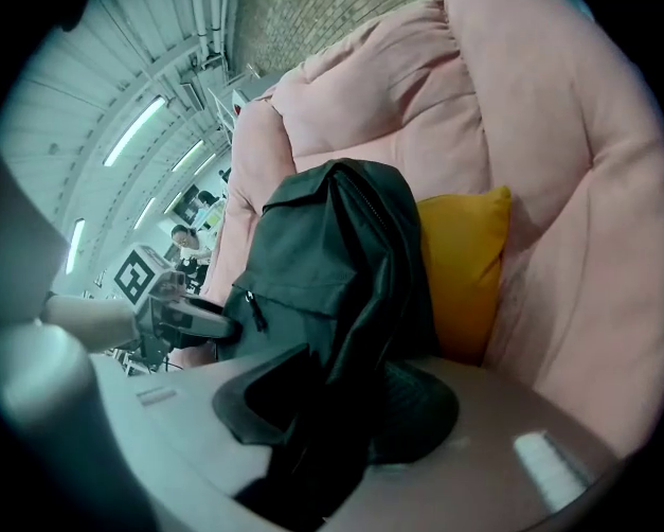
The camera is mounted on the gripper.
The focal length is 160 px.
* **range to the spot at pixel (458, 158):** 134 millimetres
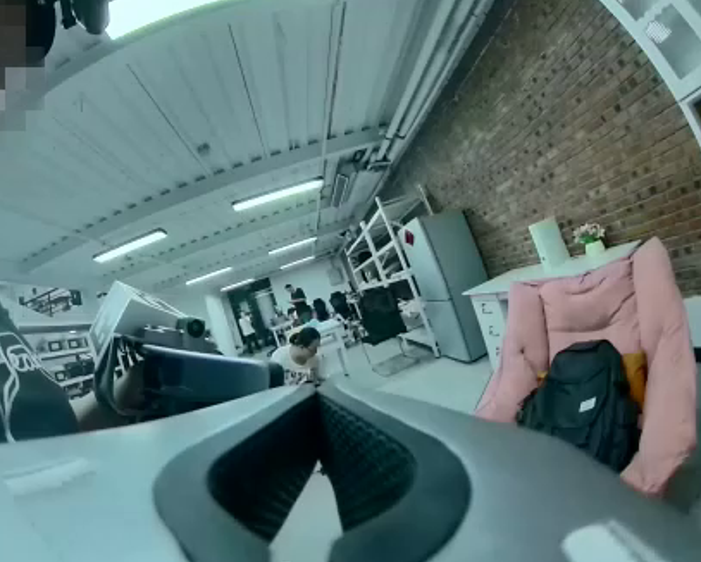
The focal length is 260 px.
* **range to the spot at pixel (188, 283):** 4429 millimetres
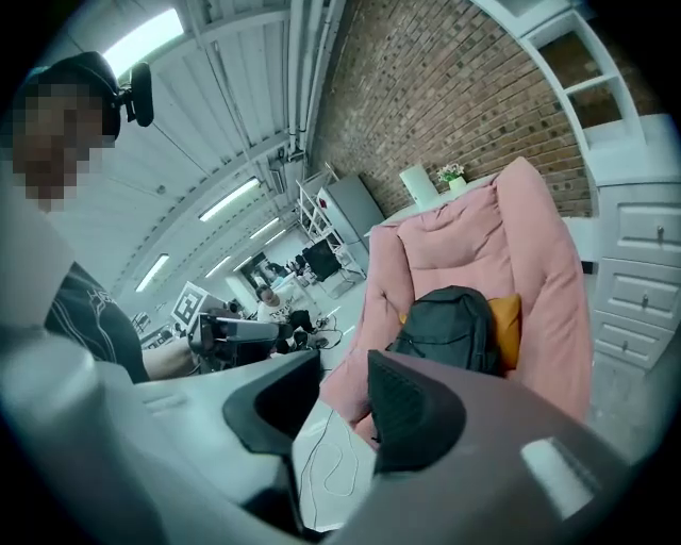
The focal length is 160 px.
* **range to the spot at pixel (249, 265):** 4169 millimetres
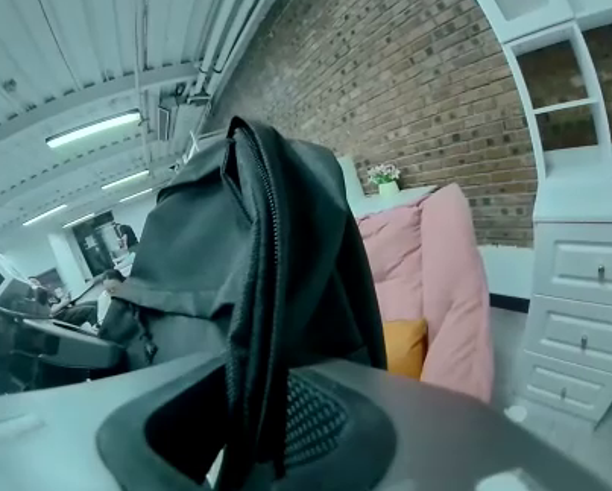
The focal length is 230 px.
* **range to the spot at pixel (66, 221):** 2940 millimetres
